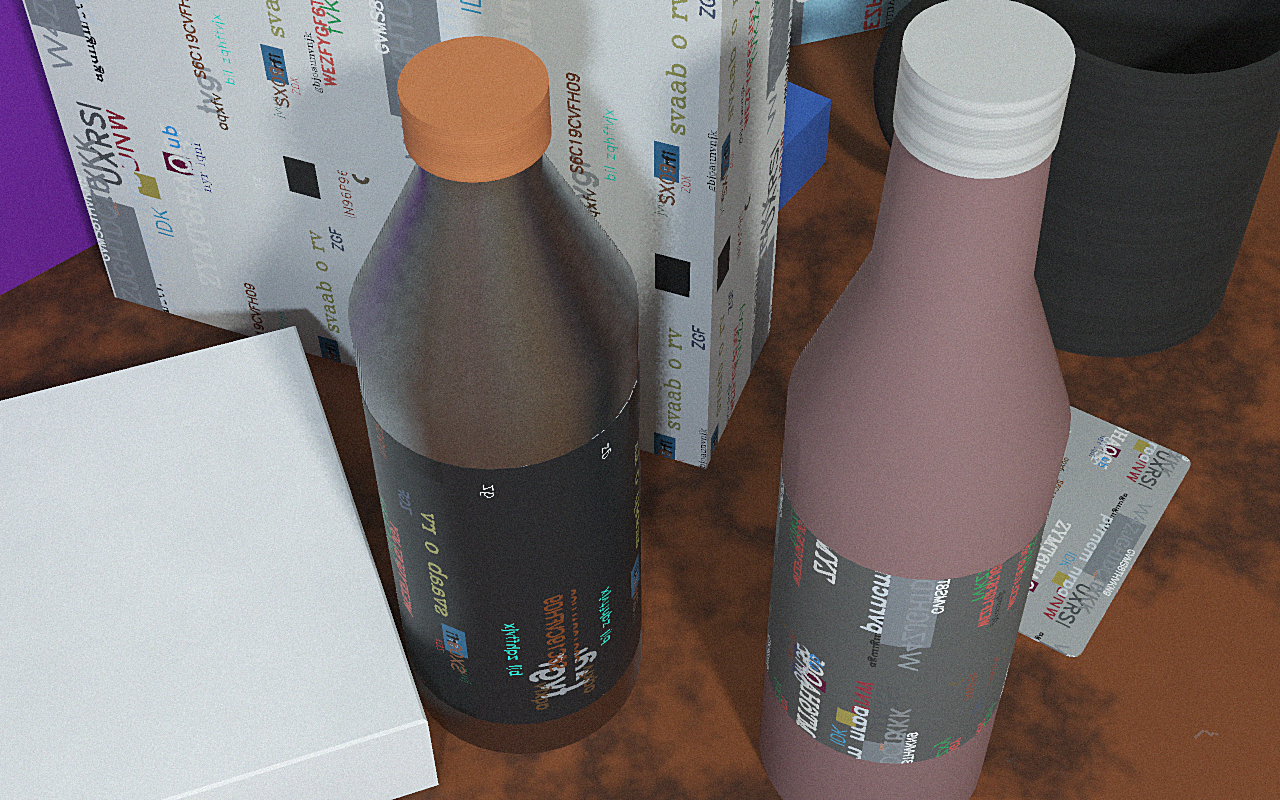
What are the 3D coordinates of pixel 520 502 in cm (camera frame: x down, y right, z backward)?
(2.3, -2.7, -40.9)

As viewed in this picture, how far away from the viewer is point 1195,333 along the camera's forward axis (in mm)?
590

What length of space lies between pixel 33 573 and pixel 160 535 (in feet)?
0.113

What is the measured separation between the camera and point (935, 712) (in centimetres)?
42.6

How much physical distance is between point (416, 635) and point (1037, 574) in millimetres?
182

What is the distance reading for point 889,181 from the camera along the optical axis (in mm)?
339

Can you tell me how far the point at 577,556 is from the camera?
0.432 m

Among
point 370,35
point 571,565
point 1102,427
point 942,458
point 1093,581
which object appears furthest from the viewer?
point 1102,427

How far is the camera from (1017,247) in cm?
33.7

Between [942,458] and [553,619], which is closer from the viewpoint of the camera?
[942,458]

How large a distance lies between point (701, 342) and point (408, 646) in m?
0.117

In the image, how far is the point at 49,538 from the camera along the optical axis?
49.7 cm

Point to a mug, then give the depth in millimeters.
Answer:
(1144,163), 524 millimeters

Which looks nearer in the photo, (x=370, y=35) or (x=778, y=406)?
(x=370, y=35)

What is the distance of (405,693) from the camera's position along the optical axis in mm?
463

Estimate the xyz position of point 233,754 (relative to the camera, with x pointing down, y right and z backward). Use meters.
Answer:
(0.088, -0.101, -0.452)

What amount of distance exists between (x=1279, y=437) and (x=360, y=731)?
296mm

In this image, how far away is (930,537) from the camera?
1.228 feet
